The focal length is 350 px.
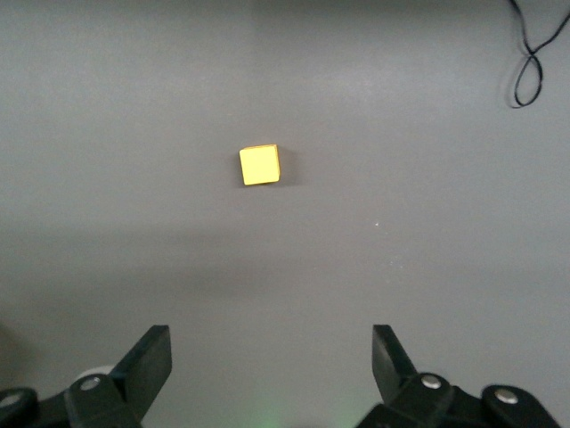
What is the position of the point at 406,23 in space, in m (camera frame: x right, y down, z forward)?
(0.171, -0.275, 0.491)

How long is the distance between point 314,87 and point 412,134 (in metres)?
0.166

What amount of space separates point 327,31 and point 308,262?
355 mm

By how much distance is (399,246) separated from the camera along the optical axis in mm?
571

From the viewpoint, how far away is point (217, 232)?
0.566 metres

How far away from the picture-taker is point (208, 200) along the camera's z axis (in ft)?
1.816

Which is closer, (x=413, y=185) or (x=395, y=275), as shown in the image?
(x=413, y=185)

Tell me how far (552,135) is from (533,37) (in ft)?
0.482

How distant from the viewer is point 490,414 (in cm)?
9.3

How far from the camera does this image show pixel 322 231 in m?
0.565

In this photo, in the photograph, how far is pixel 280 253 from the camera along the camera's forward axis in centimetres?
57.5

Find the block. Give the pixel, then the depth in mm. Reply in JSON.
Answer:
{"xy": [258, 165], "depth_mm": 493}

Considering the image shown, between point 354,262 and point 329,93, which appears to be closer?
point 329,93

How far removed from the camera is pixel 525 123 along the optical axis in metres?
0.522

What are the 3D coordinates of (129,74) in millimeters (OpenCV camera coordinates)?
(-234, -209, 508)

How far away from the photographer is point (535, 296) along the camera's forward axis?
1.943 ft

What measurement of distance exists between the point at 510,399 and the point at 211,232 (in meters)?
0.509
